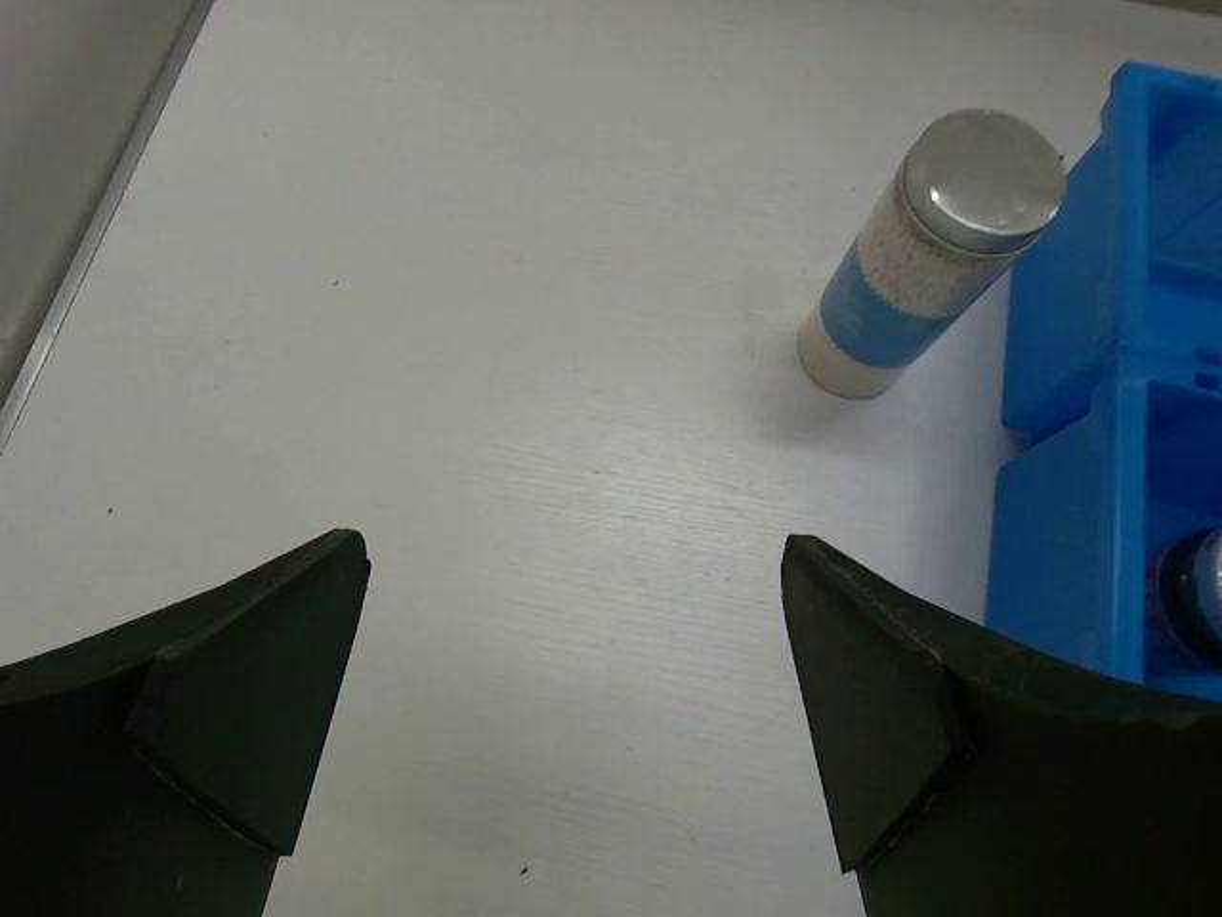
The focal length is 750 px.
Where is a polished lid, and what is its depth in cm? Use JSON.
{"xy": [982, 172], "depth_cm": 27.4}
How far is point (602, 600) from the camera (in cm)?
37.0
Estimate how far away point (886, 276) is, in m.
0.313
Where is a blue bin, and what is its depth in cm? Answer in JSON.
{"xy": [1114, 342], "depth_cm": 30.2}
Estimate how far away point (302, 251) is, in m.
0.425
